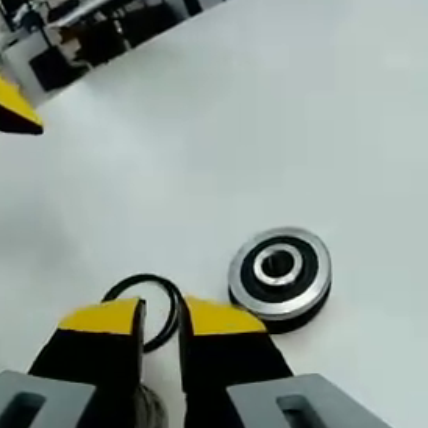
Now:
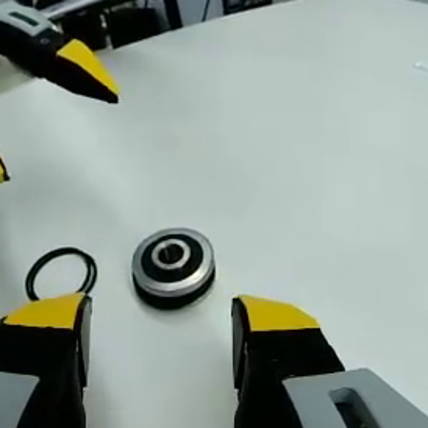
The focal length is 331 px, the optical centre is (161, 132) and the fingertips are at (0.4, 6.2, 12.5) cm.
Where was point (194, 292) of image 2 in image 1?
[311, 310]
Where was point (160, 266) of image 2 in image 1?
[266, 282]
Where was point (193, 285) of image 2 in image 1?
[311, 301]
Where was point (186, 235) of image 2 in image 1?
[291, 235]
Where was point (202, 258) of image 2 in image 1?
[317, 265]
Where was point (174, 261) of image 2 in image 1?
[283, 274]
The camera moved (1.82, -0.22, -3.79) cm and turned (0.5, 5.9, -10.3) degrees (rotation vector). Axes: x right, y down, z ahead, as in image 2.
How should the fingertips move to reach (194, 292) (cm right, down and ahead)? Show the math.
In image 1: (311, 310)
Lens distortion: too large to triangulate
Depth by eye: about 14.5 cm
Right of the camera: about 1.6 cm
Down from the camera: about 7.7 cm
Offset = (right, down, depth) - fingertips = (1.6, 7.7, 14.5) - (0.4, 6.2, 12.5) = (1.2, 1.5, 2.0) cm
Between the fingers? no
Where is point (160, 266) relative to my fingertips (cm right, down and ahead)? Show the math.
In image 1: (266, 282)
Lens distortion: too large to triangulate
Depth by eye: about 15.1 cm
Right of the camera: about 0.0 cm
Down from the camera: about 6.5 cm
Offset = (right, down, depth) - fingertips = (0.0, 6.5, 15.1) - (0.4, 6.2, 12.5) = (-0.4, 0.3, 2.6) cm
Between the fingers? no
